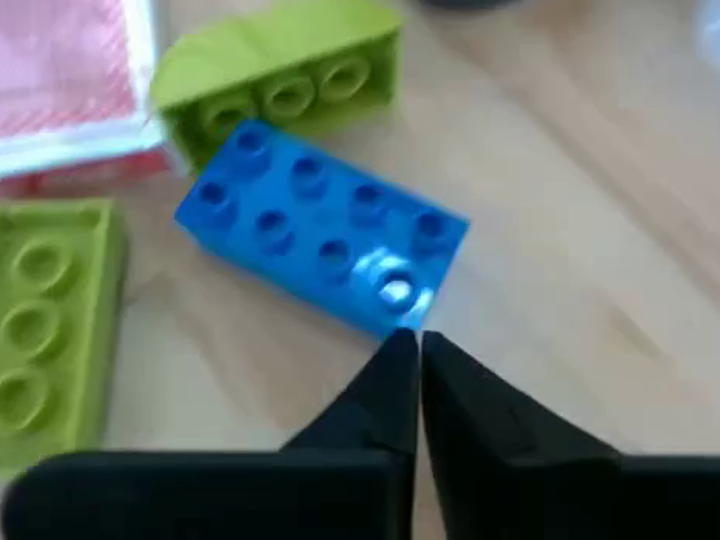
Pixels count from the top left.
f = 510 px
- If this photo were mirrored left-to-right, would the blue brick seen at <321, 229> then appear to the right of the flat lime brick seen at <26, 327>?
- No
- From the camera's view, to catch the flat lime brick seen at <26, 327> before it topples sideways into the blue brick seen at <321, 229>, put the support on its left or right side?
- Right
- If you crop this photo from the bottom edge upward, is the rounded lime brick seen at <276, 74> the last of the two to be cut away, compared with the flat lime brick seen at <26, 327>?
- Yes
